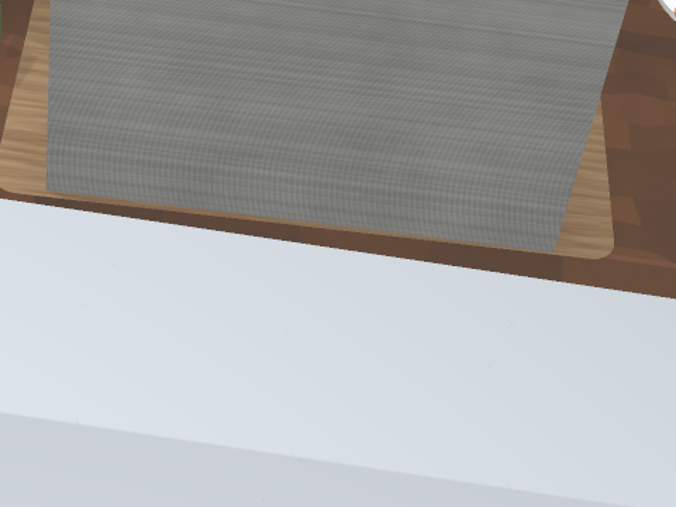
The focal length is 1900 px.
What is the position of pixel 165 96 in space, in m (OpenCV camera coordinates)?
(-0.096, -0.087, 1.048)

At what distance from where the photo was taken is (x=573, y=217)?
1144mm

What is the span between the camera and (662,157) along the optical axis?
119.2 cm

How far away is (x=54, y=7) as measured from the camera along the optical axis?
1006 mm

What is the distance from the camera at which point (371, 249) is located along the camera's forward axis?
1139mm

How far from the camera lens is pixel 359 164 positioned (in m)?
1.077

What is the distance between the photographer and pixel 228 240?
2.310 metres

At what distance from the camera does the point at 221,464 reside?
2.074 m

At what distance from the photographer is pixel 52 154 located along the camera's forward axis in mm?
1083

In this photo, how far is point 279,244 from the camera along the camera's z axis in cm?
231.5
